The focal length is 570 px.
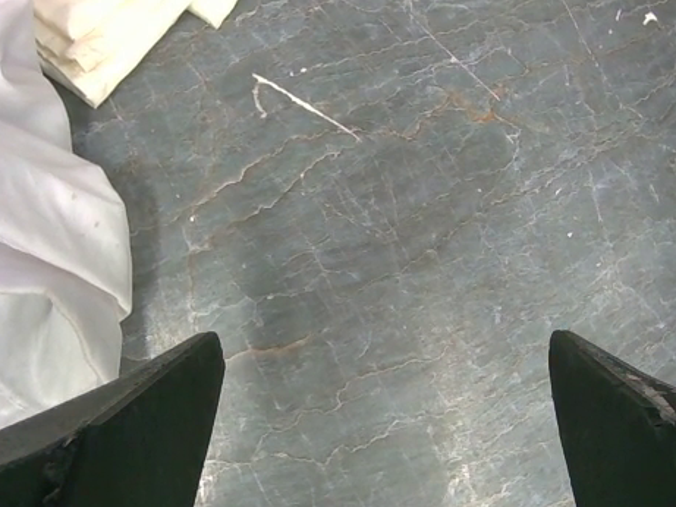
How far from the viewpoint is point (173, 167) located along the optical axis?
1.041 ft

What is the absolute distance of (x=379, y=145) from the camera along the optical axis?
1.081ft

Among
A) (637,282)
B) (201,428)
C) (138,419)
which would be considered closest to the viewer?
(138,419)

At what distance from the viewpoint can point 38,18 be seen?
11.95 inches

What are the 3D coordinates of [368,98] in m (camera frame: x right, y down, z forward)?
(0.018, -0.089, 0.331)

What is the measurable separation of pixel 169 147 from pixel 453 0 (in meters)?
0.187

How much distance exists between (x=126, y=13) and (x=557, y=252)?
27.1 centimetres

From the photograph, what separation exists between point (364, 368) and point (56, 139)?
19.2cm

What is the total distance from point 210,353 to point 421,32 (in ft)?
0.861

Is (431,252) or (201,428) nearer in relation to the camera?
(201,428)

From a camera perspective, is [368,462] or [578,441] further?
[368,462]

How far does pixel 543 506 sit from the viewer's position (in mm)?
320

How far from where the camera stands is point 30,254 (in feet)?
0.755

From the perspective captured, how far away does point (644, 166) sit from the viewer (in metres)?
0.345

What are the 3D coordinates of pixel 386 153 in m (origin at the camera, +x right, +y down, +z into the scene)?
(0.028, -0.057, 0.329)

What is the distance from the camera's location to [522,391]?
0.325m

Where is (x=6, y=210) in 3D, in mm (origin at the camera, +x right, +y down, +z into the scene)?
(-121, -16, 222)

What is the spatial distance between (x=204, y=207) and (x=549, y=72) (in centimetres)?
22.1

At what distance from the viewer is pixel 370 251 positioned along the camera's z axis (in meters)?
0.324

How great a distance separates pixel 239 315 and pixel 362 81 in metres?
0.150

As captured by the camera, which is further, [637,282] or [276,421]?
[637,282]

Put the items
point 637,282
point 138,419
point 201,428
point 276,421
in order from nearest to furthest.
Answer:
point 138,419, point 201,428, point 276,421, point 637,282

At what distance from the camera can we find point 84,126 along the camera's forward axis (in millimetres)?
315
